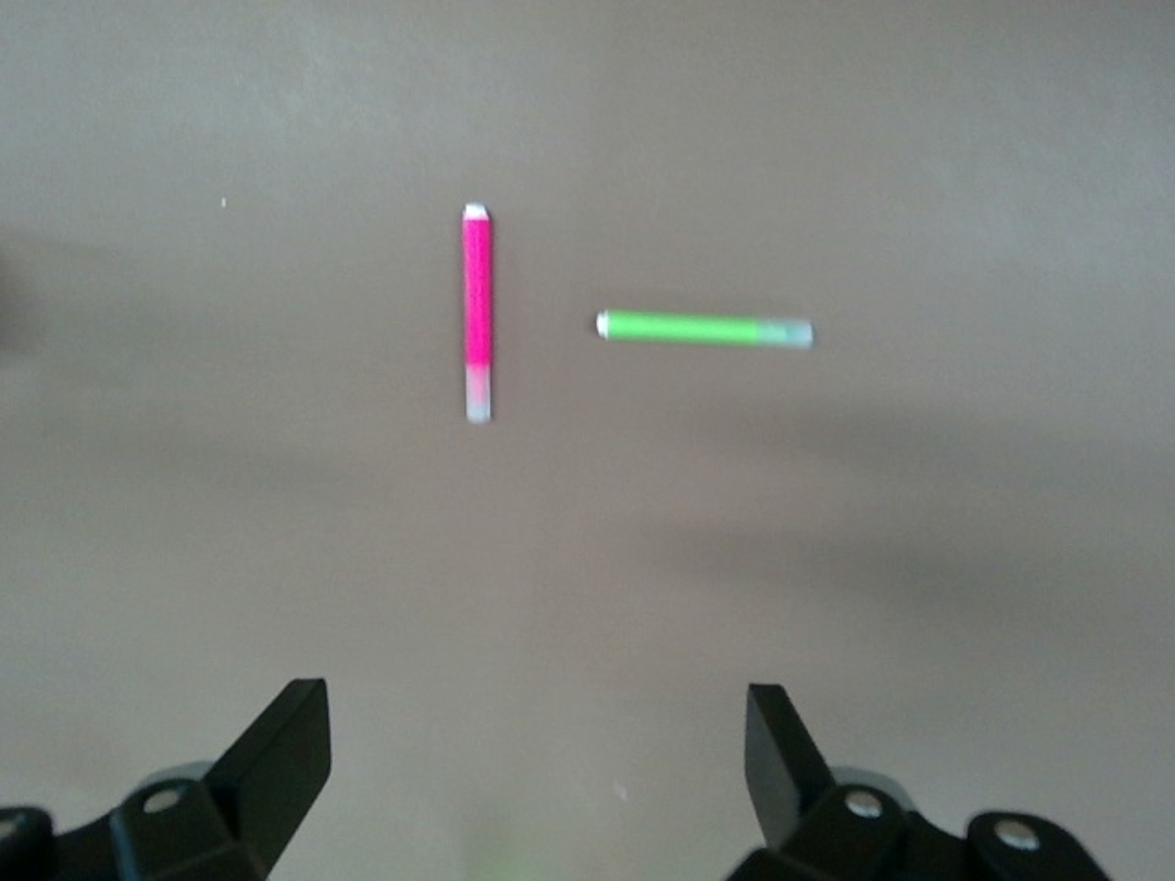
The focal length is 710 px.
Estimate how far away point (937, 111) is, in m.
0.408
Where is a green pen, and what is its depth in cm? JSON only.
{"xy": [614, 322], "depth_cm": 44.4}
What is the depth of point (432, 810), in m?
0.572
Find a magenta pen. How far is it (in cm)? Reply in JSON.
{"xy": [474, 221], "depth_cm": 43.2}
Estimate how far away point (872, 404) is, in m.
0.459
